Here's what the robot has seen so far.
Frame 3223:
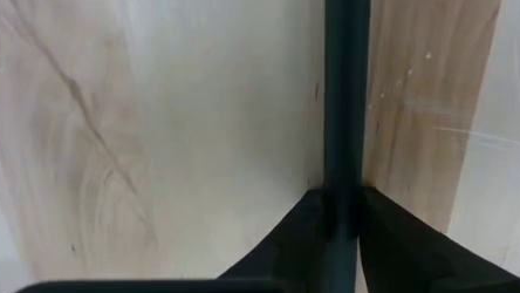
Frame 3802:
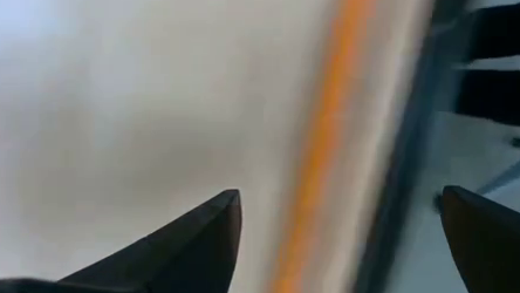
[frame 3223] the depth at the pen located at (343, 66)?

about 81 mm

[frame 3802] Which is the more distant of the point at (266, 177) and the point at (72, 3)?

the point at (266, 177)

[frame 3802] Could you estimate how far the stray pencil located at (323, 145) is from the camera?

about 130 mm

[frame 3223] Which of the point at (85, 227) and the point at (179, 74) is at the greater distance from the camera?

the point at (85, 227)

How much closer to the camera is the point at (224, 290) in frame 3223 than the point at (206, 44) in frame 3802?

77 mm

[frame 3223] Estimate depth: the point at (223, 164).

about 96 mm

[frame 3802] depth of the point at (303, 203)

about 134 mm

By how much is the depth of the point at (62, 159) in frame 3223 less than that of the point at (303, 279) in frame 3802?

42 mm

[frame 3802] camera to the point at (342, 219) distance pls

about 139 mm

